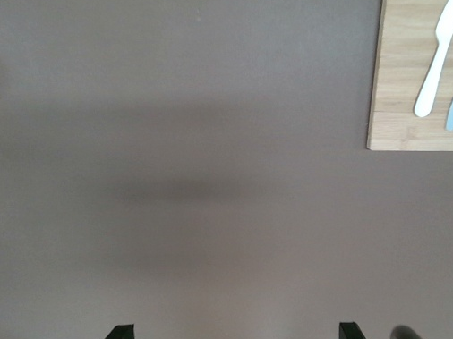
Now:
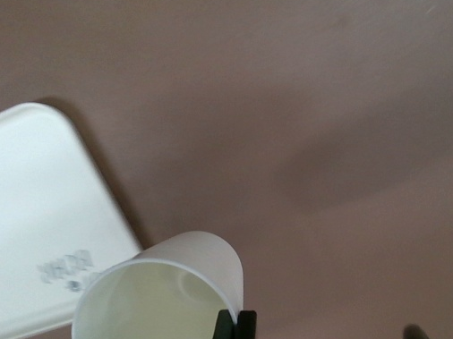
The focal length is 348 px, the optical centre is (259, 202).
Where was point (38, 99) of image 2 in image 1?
out of view
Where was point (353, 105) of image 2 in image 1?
[139, 57]
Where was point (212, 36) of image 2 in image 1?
out of view
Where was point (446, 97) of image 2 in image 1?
[195, 76]
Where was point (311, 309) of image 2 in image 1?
[80, 186]
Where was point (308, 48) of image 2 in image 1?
[120, 8]
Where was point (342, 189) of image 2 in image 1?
[120, 108]
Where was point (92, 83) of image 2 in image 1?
out of view
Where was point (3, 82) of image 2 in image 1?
out of view
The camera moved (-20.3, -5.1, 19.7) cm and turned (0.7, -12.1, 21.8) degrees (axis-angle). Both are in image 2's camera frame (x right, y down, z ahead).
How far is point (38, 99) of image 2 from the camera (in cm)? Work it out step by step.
Match in image 1: out of view, so can't triangulate
Estimated depth ≈ 30.9 cm
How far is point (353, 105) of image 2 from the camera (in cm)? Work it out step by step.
Match in image 1: (139, 57)
Lens distortion: small
Without the rotation = (139, 57) rotated by (-0.7, 12.1, -21.8) degrees = (175, 109)
Shift in x = 175 − 353 = -178 px
Pixels from centre = 175 − 259 = -84 px
Depth = (focal length × move right − pixels from centre × move ahead) / shift = (348 × (-20.3) − (-84) × 19.7) / (-178) = (-7064.4 − (-1654.8)) / (-178) = -5409.6 / (-178) = 30.4 cm
